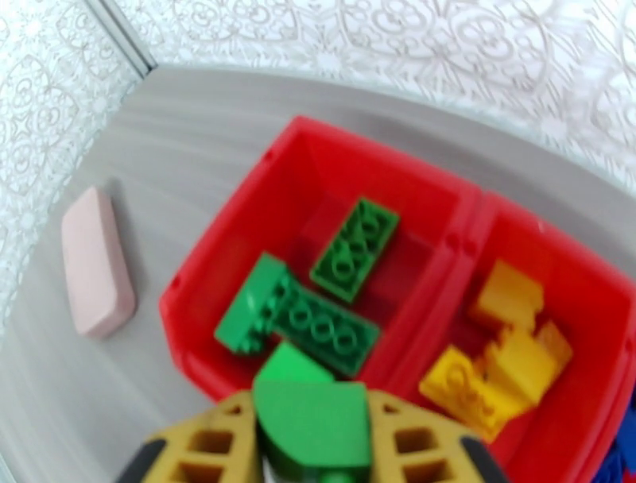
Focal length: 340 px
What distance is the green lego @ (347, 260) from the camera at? Roughly 20.9 centimetres
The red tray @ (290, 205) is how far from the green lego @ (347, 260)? Roughly 5.3 centimetres
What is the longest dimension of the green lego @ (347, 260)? Roughly 6.5 centimetres
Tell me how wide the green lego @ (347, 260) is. Roughly 3.1 centimetres
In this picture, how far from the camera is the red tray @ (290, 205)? Roughly 22.2 centimetres
